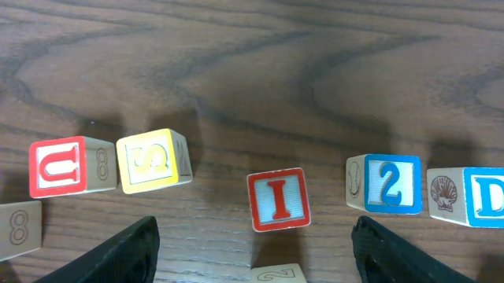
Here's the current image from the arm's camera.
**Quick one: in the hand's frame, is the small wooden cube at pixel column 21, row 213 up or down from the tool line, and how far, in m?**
Down 0.030 meters

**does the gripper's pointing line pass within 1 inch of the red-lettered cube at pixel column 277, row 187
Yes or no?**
Yes

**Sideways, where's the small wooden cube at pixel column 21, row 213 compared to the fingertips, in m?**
Left 0.134 meters

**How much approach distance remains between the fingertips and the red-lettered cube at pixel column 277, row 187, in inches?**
Roughly 1.5 inches

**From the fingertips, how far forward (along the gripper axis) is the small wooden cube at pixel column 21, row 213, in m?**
Roughly 0.043 meters

